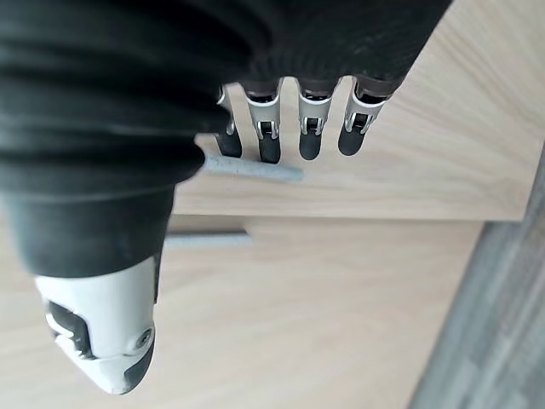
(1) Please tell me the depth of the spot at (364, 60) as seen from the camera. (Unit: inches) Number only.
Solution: 3.0
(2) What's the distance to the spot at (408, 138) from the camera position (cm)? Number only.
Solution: 34.8
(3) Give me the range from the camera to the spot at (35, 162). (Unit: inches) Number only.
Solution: 1.8
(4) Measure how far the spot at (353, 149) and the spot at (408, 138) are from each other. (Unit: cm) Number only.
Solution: 22.1
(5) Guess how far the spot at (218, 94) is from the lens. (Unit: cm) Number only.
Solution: 6.0
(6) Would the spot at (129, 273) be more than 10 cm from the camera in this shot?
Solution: no
